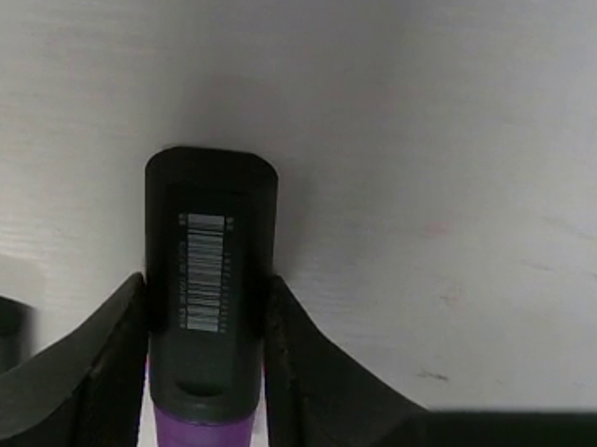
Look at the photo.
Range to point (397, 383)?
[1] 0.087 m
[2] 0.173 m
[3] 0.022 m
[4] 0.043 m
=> [2] 0.173 m
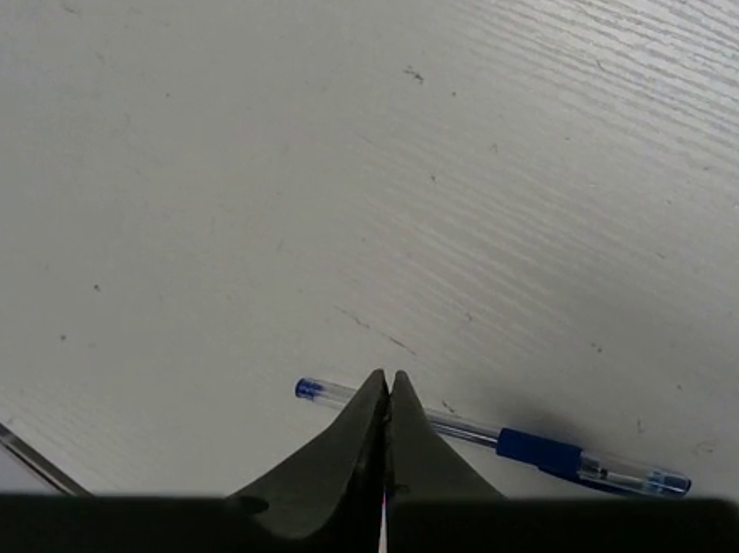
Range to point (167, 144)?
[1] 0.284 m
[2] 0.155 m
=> [1] 0.284 m
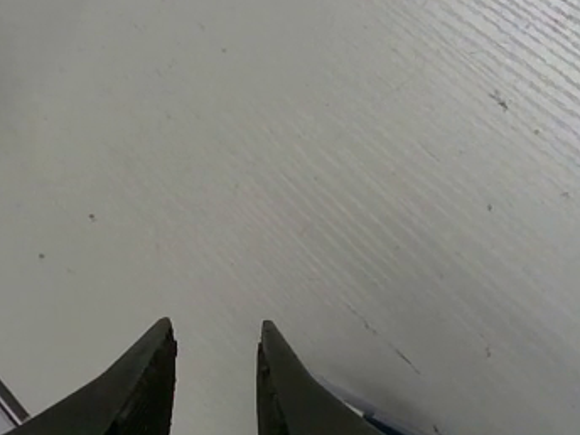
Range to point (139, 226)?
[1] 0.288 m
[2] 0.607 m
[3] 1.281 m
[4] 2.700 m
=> [1] 0.288 m
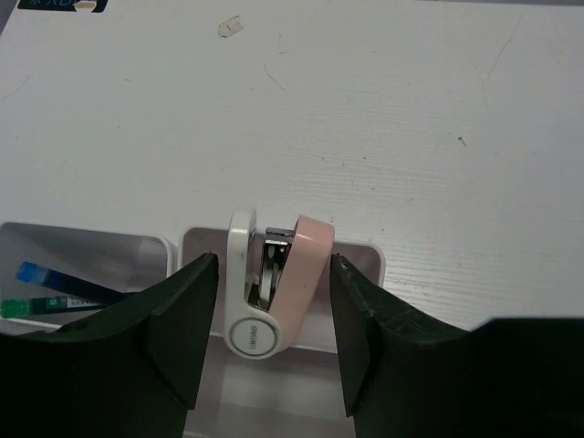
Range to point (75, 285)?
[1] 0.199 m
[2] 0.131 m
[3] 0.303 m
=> [1] 0.199 m
